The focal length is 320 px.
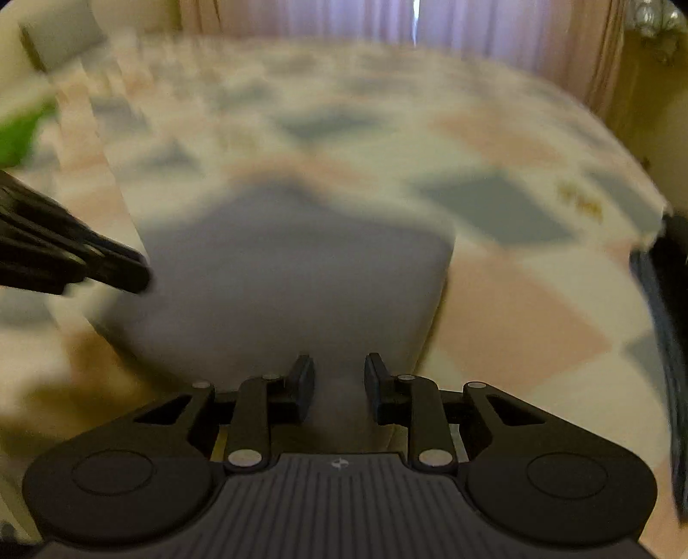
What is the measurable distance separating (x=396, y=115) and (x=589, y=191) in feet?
0.96

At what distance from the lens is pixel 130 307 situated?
0.593ft

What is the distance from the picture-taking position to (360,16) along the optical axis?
124.9 cm

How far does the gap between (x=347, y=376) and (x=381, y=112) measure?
16.64 inches

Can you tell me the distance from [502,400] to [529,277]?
0.21 m

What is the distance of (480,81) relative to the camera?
66.2 centimetres

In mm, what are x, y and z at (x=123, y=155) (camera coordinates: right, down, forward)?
(-392, -246, 439)

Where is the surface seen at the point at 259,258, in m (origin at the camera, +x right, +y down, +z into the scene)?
(-0.053, -0.022, 0.198)

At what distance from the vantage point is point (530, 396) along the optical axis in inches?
7.22

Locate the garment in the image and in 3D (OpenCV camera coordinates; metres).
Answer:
(292,267), at (-0.031, -0.016, 0.197)

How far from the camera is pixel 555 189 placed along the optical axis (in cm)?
31.5

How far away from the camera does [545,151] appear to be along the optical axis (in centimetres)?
34.7

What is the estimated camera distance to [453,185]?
32.2cm

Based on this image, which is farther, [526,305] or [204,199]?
[204,199]

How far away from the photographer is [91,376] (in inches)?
7.43

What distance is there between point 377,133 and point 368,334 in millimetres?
326

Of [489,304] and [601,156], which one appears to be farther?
[601,156]

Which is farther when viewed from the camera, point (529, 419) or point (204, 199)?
point (204, 199)
